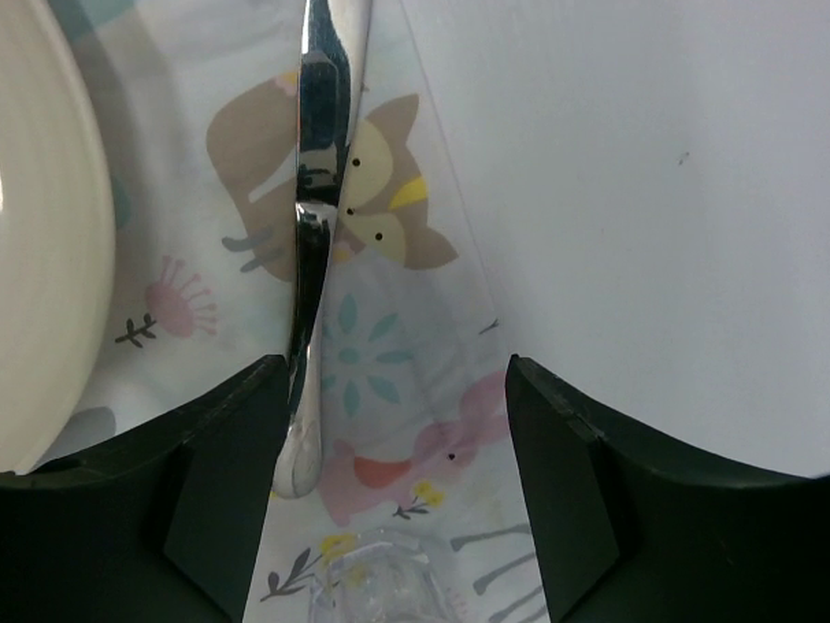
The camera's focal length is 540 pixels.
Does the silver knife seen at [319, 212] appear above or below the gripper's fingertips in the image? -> above
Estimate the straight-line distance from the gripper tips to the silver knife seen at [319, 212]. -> ~0.048m
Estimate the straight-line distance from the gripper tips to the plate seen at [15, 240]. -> ~0.104m
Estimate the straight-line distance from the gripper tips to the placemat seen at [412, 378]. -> ~0.030m
